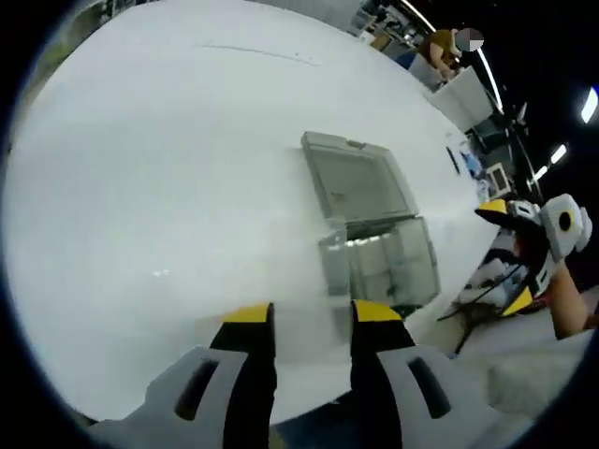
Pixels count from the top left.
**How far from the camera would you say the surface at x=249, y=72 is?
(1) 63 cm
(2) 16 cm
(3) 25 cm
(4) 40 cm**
3

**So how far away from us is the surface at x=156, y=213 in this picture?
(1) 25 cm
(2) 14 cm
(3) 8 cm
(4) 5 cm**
2

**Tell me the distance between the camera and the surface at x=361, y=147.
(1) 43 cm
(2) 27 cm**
2

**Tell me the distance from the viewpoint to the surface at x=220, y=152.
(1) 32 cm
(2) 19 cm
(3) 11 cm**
2

